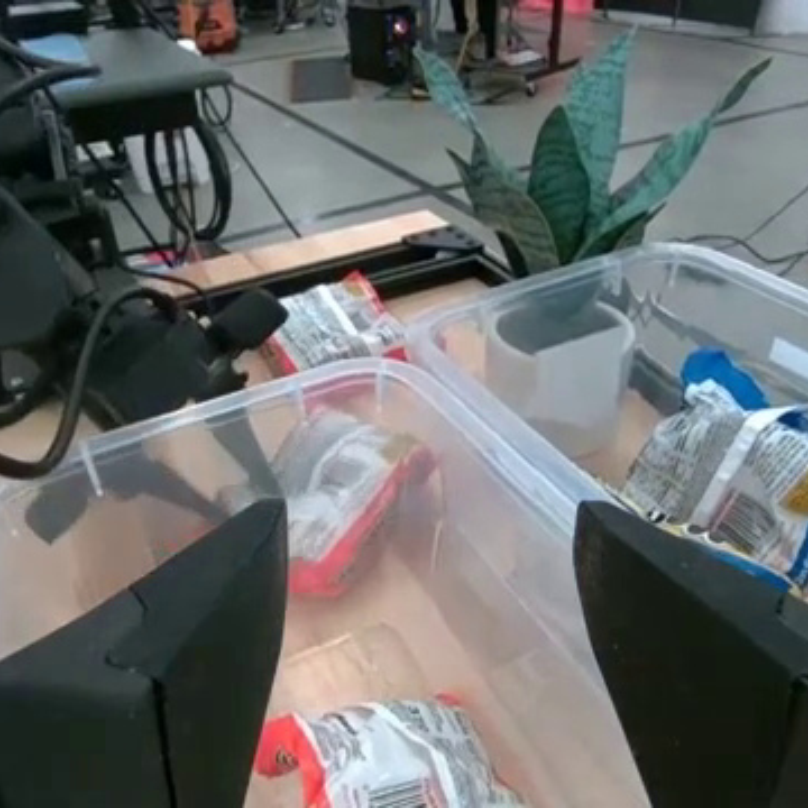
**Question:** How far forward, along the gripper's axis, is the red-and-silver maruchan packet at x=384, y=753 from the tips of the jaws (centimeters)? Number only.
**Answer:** 5.1

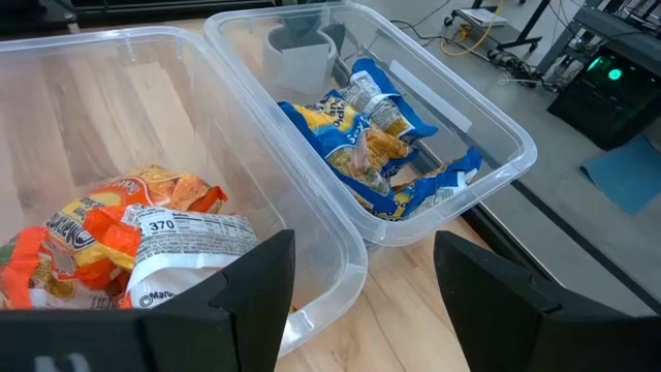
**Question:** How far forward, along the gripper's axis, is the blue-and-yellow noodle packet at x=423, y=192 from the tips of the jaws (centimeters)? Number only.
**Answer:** 12.6

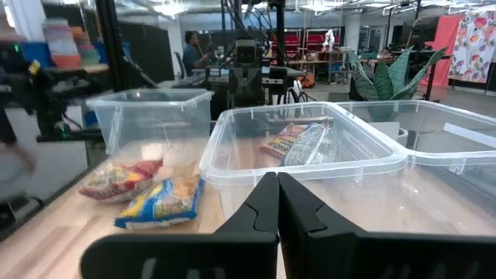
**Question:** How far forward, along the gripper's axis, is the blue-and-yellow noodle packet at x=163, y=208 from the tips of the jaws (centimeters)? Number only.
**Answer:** 20.3

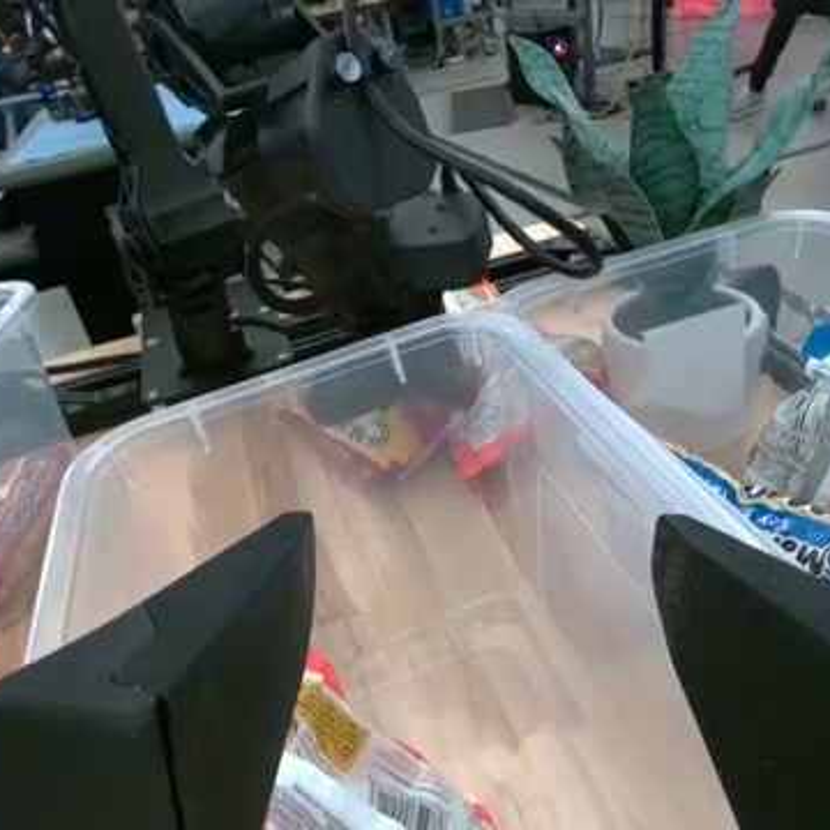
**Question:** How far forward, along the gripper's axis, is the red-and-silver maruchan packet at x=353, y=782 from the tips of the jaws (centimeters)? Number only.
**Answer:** 6.7

